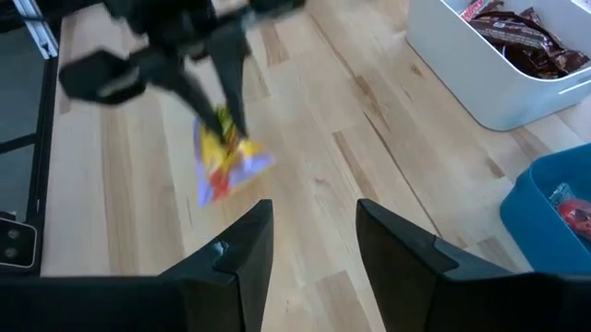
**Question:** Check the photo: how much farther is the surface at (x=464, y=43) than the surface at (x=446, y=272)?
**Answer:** around 22.4 cm

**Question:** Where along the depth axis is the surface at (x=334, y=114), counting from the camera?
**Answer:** around 33.9 cm

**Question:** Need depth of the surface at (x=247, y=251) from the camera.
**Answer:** around 6.8 cm

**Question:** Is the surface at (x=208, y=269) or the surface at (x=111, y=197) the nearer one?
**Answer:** the surface at (x=208, y=269)

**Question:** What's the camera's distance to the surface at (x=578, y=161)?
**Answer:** around 23.8 cm

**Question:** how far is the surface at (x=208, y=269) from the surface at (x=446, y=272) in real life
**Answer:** around 4.8 cm

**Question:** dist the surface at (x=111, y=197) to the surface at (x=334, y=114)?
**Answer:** around 25.9 cm

